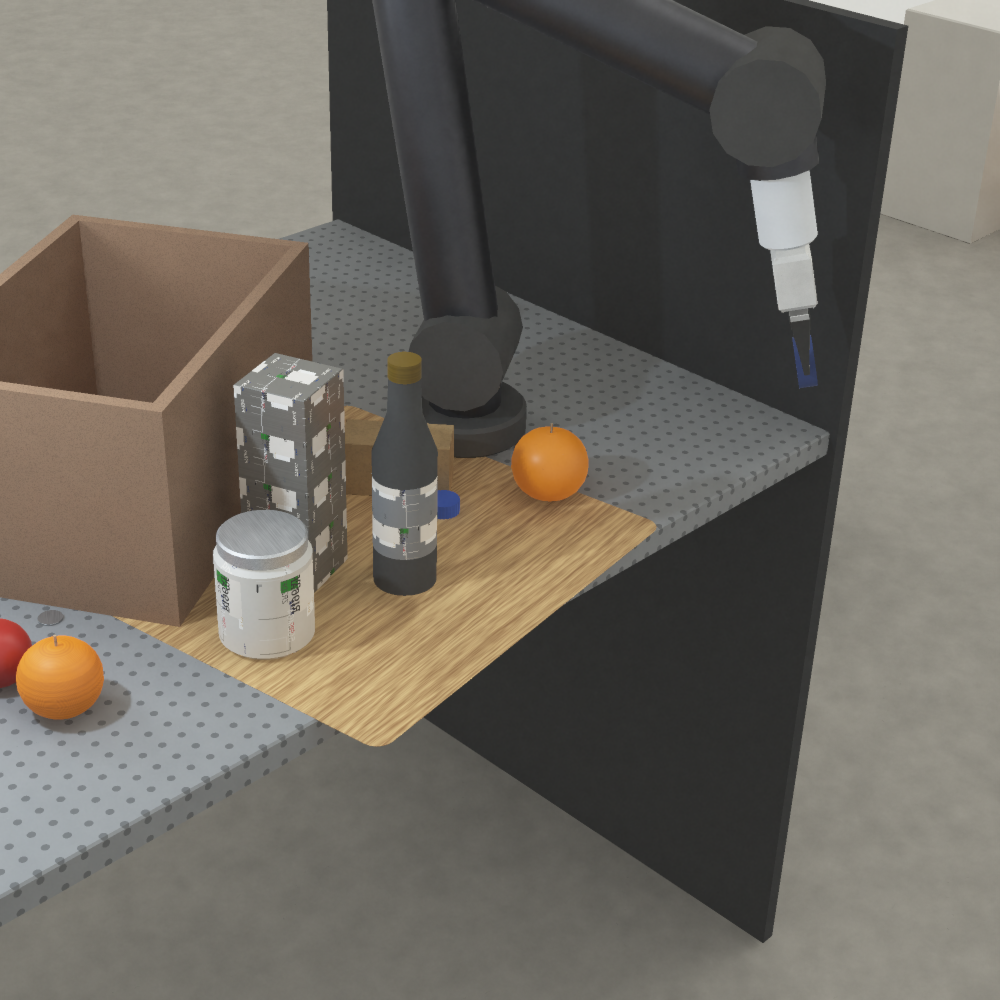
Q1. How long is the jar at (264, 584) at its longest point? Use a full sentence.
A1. The estimated length of the jar at (264, 584) is 0.13 m.

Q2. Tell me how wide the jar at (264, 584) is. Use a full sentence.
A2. The jar at (264, 584) has a width of 0.08 m.

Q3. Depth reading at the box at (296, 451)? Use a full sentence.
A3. The scene depth at the box at (296, 451) is 1.53 m.

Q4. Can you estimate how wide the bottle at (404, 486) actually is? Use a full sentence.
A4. The real width of the bottle at (404, 486) is roughly 0.06 m.

